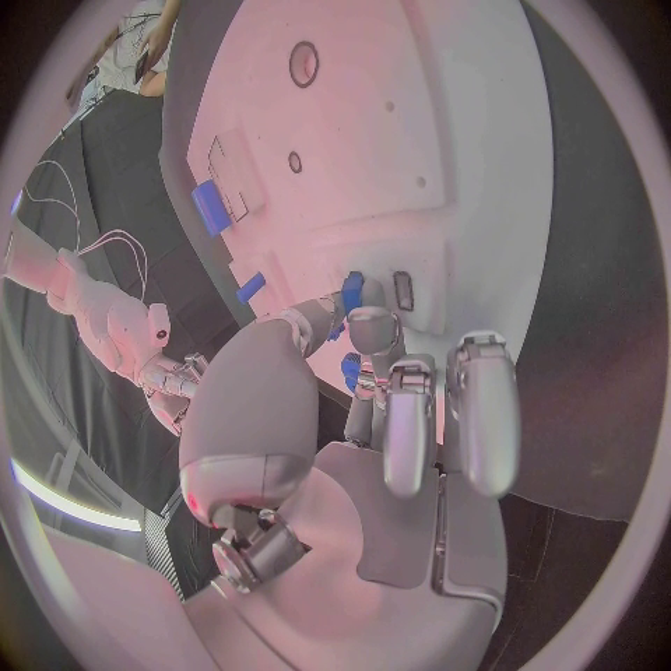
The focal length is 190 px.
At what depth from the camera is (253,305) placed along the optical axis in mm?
324

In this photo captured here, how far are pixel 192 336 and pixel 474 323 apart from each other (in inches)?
49.08

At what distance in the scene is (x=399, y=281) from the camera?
0.113 meters

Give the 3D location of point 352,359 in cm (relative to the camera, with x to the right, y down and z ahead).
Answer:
(1.6, 2.1, 21.6)

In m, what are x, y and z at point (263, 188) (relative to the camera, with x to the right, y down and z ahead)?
(-0.069, -0.109, 0.146)

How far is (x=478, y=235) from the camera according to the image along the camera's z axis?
0.237 ft

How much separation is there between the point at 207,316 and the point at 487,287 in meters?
1.237

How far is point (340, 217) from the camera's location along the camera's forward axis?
0.112 metres

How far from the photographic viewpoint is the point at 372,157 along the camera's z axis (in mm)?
77

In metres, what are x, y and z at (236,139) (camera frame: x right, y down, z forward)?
(-0.088, -0.136, 0.116)

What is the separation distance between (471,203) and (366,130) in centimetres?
5.6

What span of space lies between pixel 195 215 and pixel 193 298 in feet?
2.433

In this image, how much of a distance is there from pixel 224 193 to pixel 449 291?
0.232 m

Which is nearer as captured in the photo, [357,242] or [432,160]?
[432,160]

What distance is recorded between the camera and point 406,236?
0.097 metres

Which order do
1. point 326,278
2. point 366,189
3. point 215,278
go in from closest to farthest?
1. point 366,189
2. point 326,278
3. point 215,278

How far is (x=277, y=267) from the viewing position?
209 mm

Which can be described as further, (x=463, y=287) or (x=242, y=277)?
(x=242, y=277)

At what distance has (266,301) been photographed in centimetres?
26.9

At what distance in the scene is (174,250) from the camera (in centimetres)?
74.2

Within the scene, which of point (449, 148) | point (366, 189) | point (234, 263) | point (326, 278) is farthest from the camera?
point (234, 263)

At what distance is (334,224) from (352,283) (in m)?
0.035
